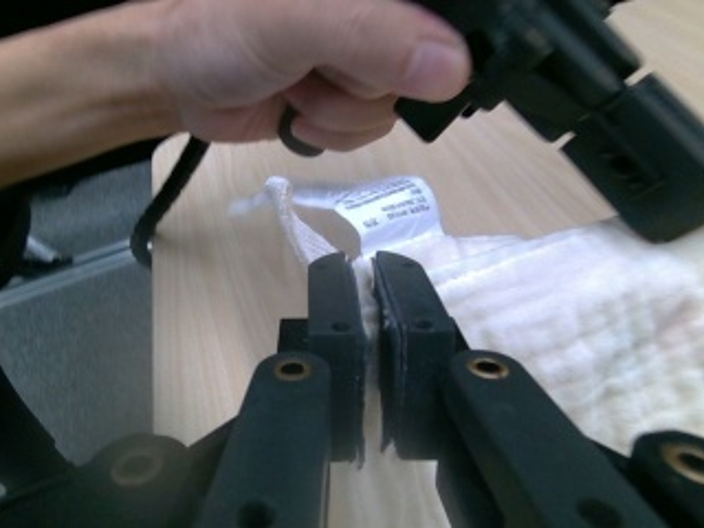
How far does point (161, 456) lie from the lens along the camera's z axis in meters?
0.055

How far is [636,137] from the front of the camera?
131 mm

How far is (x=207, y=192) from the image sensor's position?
0.312m

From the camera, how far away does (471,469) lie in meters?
0.066

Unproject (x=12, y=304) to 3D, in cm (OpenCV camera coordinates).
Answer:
(-88.9, 10.7, 118.4)

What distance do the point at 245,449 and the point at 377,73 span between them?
0.105m

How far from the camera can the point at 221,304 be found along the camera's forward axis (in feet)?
0.807

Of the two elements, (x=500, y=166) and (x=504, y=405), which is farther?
(x=500, y=166)

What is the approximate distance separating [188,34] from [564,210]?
201 millimetres

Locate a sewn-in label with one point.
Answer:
(390, 207)

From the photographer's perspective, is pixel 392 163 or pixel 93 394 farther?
pixel 93 394

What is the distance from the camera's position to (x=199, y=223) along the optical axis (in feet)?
0.957

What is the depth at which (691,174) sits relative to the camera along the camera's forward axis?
5.04 inches

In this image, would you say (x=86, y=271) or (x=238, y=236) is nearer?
(x=238, y=236)

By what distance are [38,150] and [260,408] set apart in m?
0.197

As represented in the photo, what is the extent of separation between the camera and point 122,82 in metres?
0.176

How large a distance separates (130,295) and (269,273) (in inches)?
40.47

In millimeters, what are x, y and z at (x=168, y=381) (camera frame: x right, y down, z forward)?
(-86, 55, 219)
